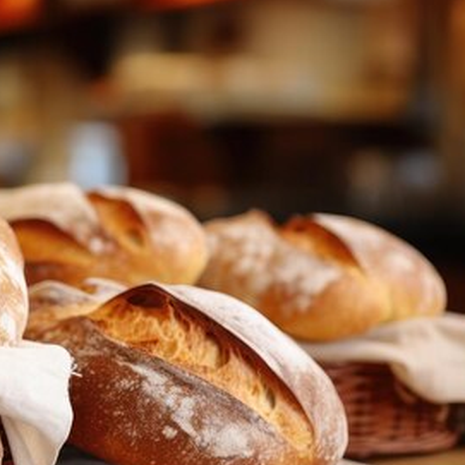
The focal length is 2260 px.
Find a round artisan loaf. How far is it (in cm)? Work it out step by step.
Location: (193, 390)
Opposite edges: (31, 318), (340, 455)
Span in pixels = √((340 − 31)² + (455 − 318)²) = 338 px
Physical span ≈ 22.2 cm
Depth = focal length × physical span ÷ span in pixels = 2260 × 22.2 ÷ 338 = 148.4 cm
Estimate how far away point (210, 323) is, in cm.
150.7
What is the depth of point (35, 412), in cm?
138.2
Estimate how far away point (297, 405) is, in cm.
149.4
